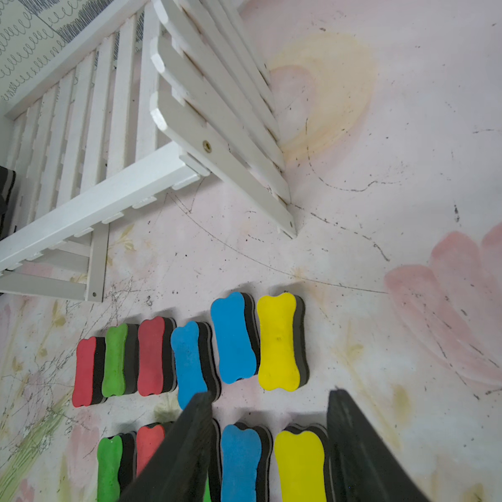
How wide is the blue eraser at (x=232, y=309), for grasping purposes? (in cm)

3.9 cm

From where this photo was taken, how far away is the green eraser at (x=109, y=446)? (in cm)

28.9 cm

